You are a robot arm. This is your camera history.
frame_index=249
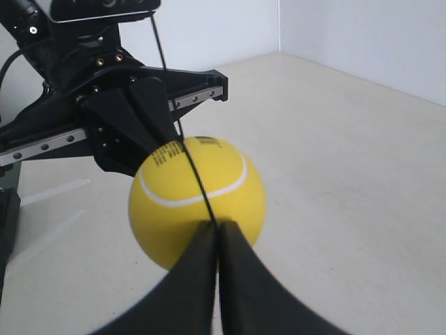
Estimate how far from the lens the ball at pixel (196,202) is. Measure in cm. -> 11.2 centimetres
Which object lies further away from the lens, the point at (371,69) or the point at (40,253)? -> the point at (371,69)
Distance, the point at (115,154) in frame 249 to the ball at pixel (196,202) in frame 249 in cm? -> 10.9 centimetres
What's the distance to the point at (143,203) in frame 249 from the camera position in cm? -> 11.8 centimetres
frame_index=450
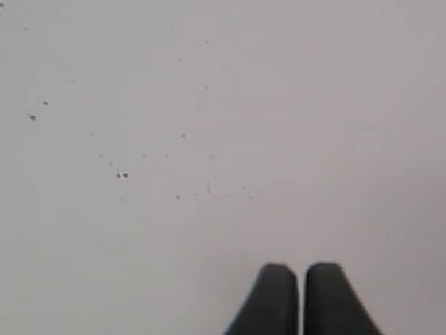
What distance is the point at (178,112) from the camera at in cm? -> 67.2 centimetres
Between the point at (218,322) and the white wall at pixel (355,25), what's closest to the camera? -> the white wall at pixel (355,25)
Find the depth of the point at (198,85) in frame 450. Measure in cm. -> 65.6 centimetres
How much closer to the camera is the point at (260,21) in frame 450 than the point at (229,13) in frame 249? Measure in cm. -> 27.0 centimetres
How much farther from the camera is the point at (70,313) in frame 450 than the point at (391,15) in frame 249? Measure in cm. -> 13.3 centimetres
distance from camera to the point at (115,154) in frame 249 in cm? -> 20.5 centimetres
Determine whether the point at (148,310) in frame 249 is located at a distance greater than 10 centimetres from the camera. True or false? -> false
